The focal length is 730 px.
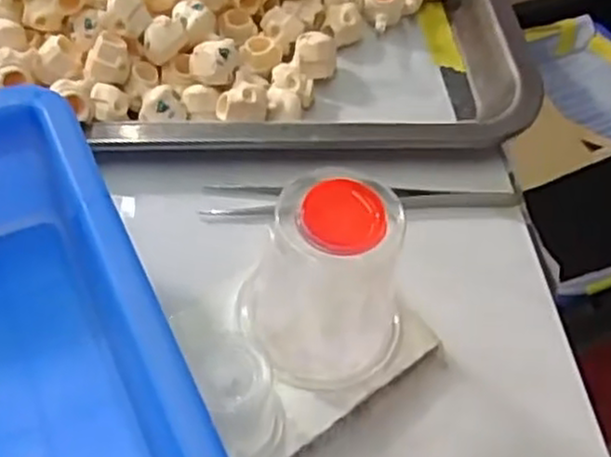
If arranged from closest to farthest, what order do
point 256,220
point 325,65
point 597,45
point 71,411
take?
point 71,411
point 256,220
point 325,65
point 597,45

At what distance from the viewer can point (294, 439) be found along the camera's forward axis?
243 mm

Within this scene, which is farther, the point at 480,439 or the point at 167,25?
the point at 167,25

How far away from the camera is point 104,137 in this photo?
312 mm

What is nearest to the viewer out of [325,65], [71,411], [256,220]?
[71,411]

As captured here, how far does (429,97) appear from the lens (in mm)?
364

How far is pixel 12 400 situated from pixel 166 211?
0.340 feet

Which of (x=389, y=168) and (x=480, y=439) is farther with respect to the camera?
(x=389, y=168)

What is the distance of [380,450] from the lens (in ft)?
0.835

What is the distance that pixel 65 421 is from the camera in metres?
0.243

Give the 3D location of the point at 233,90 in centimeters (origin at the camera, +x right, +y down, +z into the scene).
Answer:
(-3.3, -6.0, 32.2)

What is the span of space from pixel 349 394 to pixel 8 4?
0.234m

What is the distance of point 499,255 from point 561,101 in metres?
0.417

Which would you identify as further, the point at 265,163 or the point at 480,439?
the point at 265,163

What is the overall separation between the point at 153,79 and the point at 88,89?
34 millimetres

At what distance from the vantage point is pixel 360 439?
255 millimetres

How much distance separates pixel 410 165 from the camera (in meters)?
0.338

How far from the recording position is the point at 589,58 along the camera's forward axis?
27.73 inches

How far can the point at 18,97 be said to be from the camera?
252 mm

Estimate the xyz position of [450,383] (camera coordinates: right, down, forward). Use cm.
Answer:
(5.2, 5.7, 27.5)

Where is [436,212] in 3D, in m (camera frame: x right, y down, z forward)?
(0.054, -0.007, 0.325)

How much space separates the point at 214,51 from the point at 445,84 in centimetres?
12.2

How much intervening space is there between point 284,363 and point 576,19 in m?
0.566
